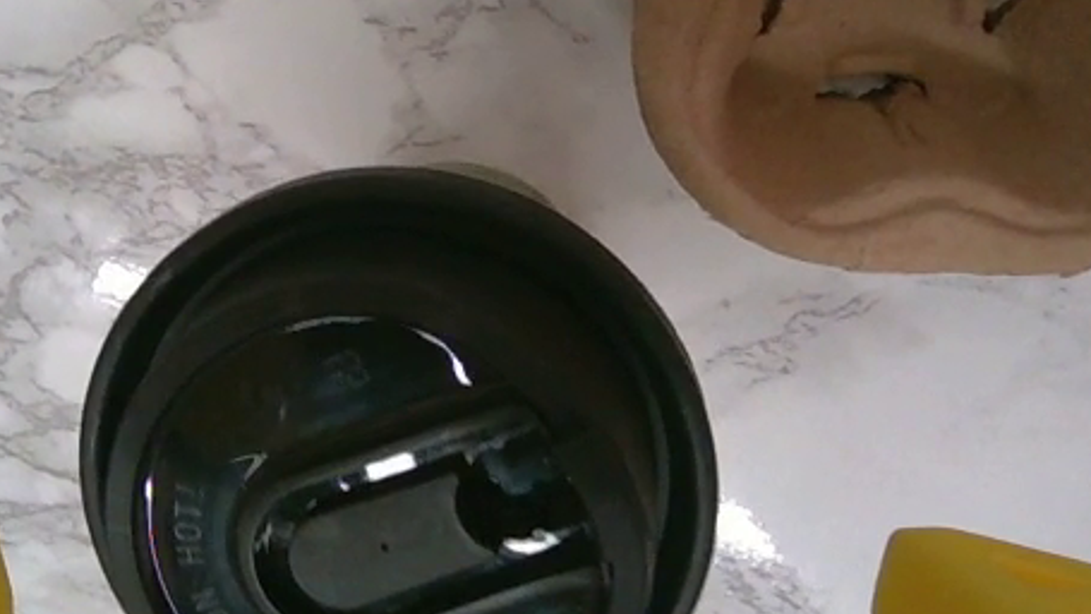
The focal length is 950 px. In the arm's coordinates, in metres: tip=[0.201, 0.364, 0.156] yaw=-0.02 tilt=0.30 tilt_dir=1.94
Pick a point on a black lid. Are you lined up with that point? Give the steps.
Black lid: at (392, 444)
Spot straight below the gripper: (462, 483)
Error right in the picture ≈ -0.008 m
Error up in the picture ≈ 0.005 m
Picture right, in the arm's axes = (cos(yaw), sin(yaw)) = (cos(-0.02), sin(-0.02)) = (1.000, -0.020)
Picture up, in the arm's axes = (-sin(yaw), cos(yaw)) = (0.020, 1.000)
Move = error right × picture right + error up × picture up = -0.008 × (1.000, -0.020) + 0.005 × (0.020, 1.000) = (-0.008, 0.005) m
Target = tip + move = (0.201, 0.364) + (-0.008, 0.005) = (0.193, 0.369) m
Distance to move = √((-0.008)² + 0.005²) = 0.009 m
Lined up (within 0.02 m)? 0.009 < 0.02, so yes
